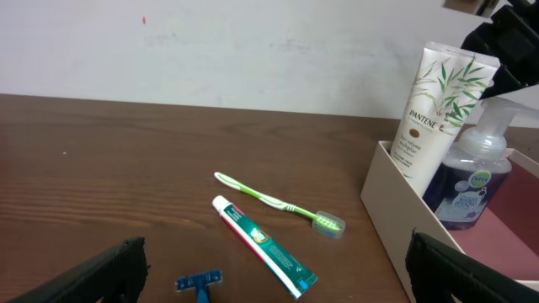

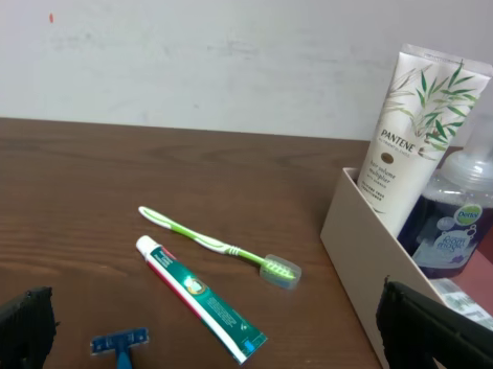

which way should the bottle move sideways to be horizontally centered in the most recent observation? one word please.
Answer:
Left
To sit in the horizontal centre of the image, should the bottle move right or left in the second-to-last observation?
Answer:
Left
